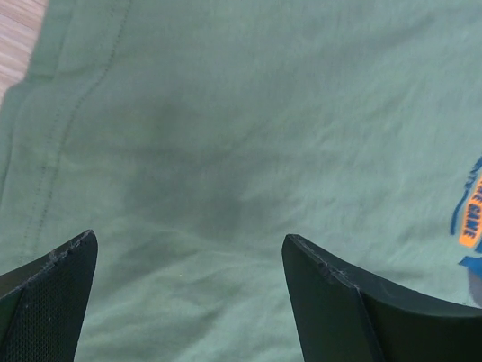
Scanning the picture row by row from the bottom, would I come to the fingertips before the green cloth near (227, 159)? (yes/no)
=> yes
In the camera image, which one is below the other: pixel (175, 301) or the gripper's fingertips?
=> pixel (175, 301)
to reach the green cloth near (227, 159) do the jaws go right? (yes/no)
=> yes
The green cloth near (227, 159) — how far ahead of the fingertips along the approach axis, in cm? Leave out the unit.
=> 5.4
